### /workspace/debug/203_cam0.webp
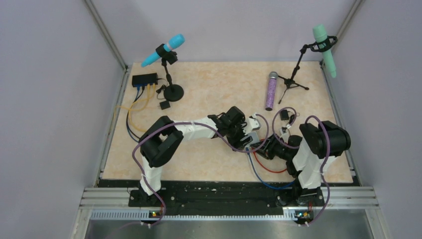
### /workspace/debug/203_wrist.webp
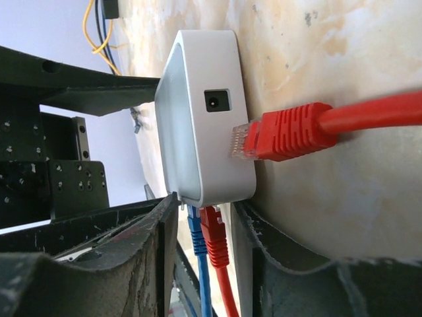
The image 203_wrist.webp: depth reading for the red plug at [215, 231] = 5.5 in.
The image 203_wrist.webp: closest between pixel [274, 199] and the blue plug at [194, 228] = Pixel [274, 199].
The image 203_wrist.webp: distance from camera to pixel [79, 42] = 30.2 in.
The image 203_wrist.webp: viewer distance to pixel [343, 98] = 2.7 in.
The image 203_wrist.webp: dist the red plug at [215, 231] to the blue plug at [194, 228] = 0.9 in.
